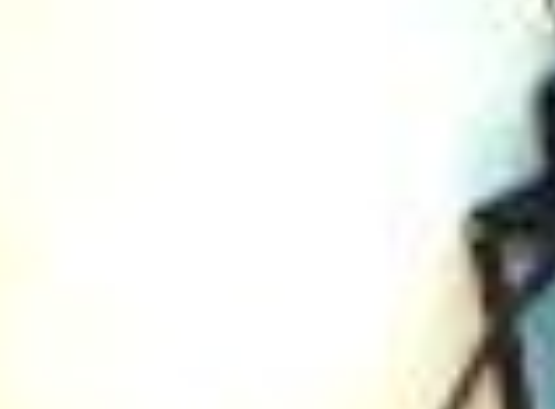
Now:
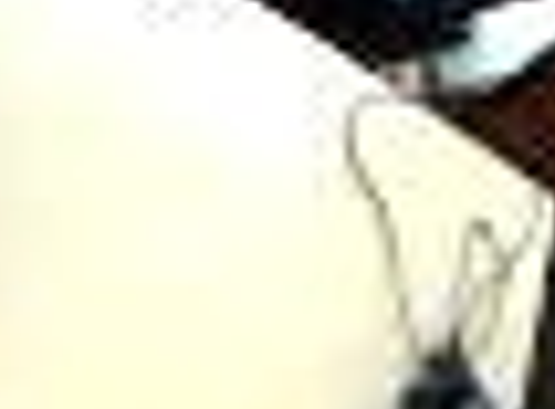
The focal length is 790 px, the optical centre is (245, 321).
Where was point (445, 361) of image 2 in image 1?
out of view
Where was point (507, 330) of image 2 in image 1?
out of view
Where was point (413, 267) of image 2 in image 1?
out of view
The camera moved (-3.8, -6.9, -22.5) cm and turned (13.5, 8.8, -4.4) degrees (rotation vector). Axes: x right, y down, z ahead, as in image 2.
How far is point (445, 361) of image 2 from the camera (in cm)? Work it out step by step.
Match in image 1: out of view, so can't triangulate
Depth ≈ 60.4 cm
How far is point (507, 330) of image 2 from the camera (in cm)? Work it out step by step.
Match in image 1: out of view, so can't triangulate
Depth ≈ 68.3 cm
